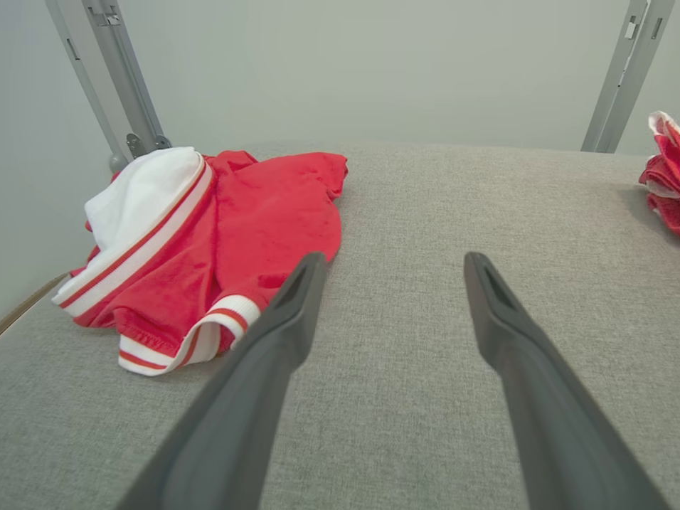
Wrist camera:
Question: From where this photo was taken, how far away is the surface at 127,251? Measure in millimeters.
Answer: Somewhere near 242 millimeters.

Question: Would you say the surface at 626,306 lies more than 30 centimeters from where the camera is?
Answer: No

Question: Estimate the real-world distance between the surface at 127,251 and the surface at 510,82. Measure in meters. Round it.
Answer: Close to 0.71 meters.

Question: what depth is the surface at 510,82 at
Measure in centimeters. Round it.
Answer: Around 64 centimeters.

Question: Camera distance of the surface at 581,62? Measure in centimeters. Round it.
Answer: Roughly 59 centimeters from the viewpoint.

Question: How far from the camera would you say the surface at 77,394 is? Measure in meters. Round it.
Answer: 0.21 meters or so.

